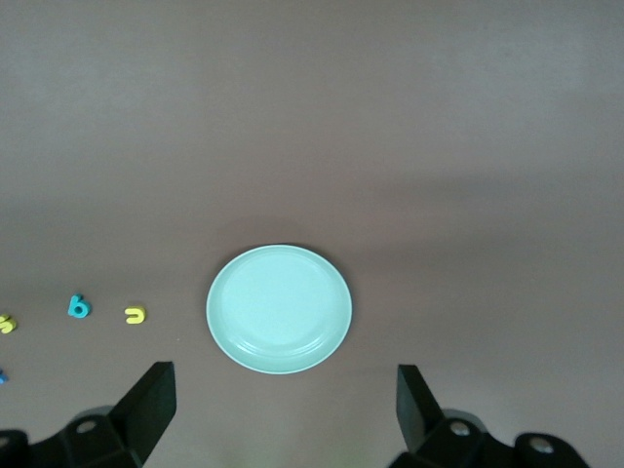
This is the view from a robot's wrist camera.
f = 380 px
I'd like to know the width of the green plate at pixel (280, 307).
20 cm.

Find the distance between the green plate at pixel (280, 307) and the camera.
54 cm.

